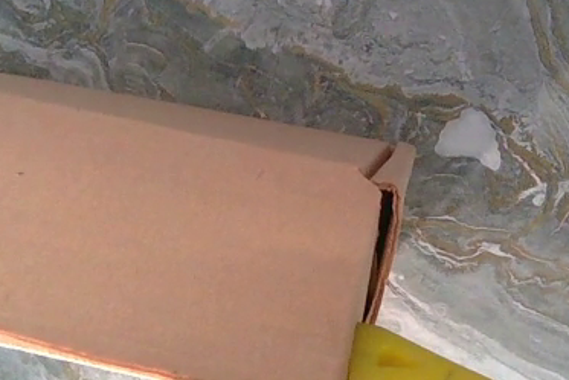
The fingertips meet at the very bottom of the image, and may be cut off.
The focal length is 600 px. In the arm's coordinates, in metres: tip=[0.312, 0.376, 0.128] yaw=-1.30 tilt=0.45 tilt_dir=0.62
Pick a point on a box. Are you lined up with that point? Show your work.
Box: pixel (157, 238)
Where the gripper would land: (394, 237)
Error right in the picture: about -0.025 m
Error up in the picture: about 0.022 m
Picture right, in the arm's axes = (cos(yaw), sin(yaw)) = (cos(-1.30), sin(-1.30)) = (0.267, -0.964)
Picture up, in the arm's axes = (-sin(yaw), cos(yaw)) = (0.964, 0.267)
Move = error right * picture right + error up * picture up = -0.025 * (0.267, -0.964) + 0.022 * (0.964, 0.267) = (0.015, 0.030) m
Goal = tip + move = (0.312, 0.376) + (0.015, 0.030) = (0.327, 0.406) m
Distance to move = sqrt(0.015^2 + 0.030^2) = 0.034 m
Lined up (within 0.02 m)? 0.034 >= 0.02, so no
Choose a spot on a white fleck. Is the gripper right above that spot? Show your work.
White fleck: pixel (466, 135)
Where the gripper would land: (394, 237)
Error right in the picture: about 0.023 m
Error up in the picture: about 0.034 m
Picture right, in the arm's axes = (cos(yaw), sin(yaw)) = (cos(-1.30), sin(-1.30)) = (0.267, -0.964)
Picture up, in the arm's axes = (-sin(yaw), cos(yaw)) = (0.964, 0.267)
Move = error right * picture right + error up * picture up = 0.023 * (0.267, -0.964) + 0.034 * (0.964, 0.267) = (0.039, -0.013) m
Goal = tip + move = (0.312, 0.376) + (0.039, -0.013) = (0.351, 0.363) m
Distance to move = sqrt(0.039^2 + (-0.013)^2) = 0.041 m
Lined up (within 0.02 m)? 0.041 >= 0.02, so no
